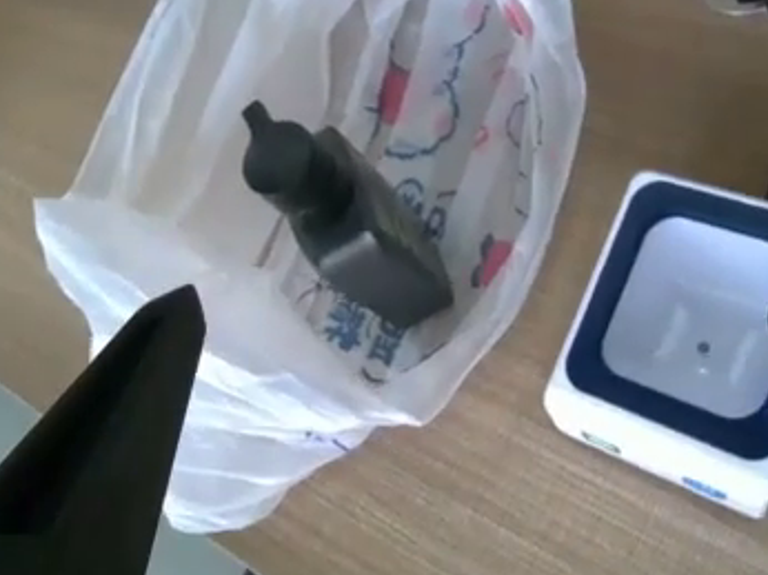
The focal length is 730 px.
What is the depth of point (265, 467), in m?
0.35
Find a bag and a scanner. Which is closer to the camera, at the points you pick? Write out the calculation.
Bag: pixel (227, 391), depth ≈ 31.3 cm
Scanner: pixel (718, 336), depth ≈ 27.7 cm
Compare the depths: 27.7 < 31.3
Closer: scanner
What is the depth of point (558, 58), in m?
0.36
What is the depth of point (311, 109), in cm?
44.5
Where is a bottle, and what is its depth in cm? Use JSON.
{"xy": [349, 227], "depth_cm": 30.3}
